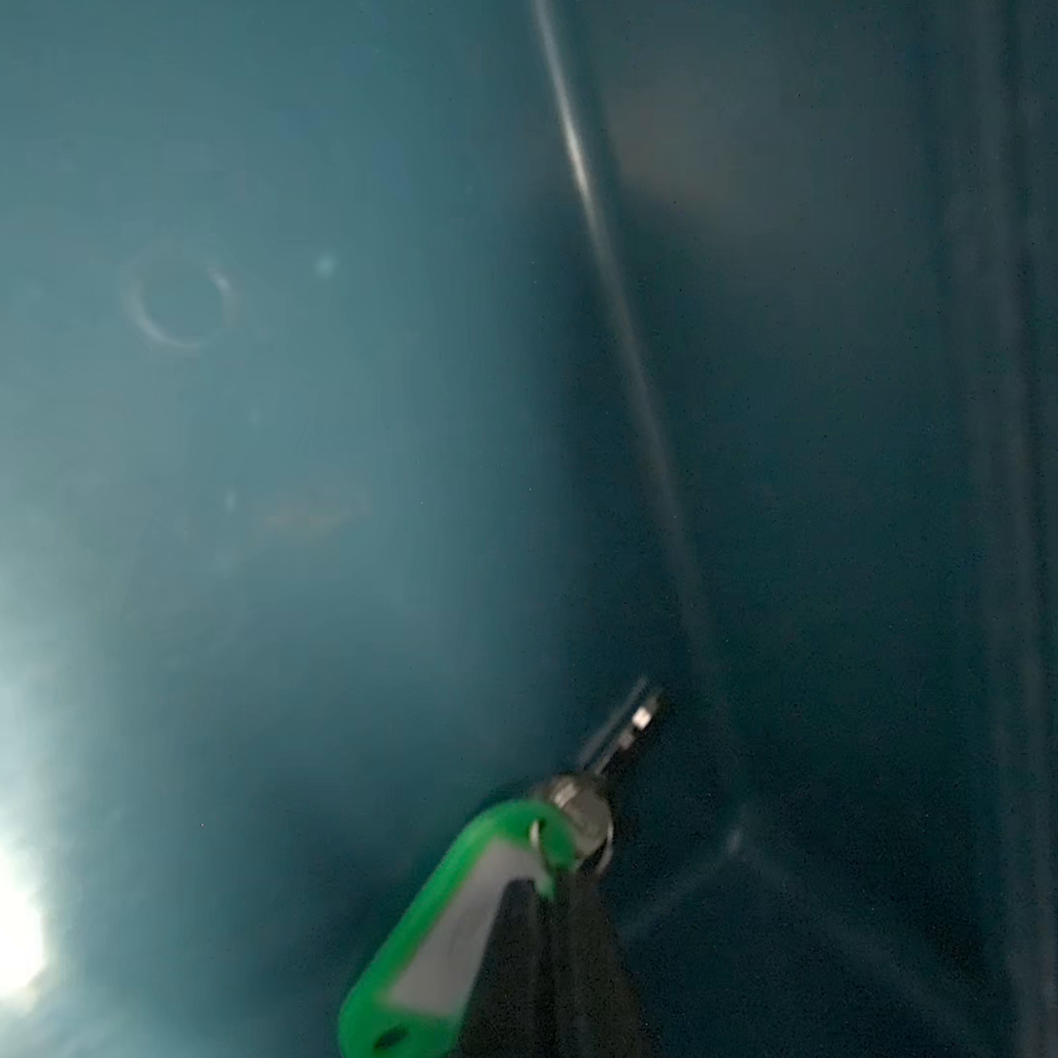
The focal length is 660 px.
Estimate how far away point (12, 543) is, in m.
0.07
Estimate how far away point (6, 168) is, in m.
0.07
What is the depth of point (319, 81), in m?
0.08
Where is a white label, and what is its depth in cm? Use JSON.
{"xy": [434, 982], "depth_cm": 10.5}
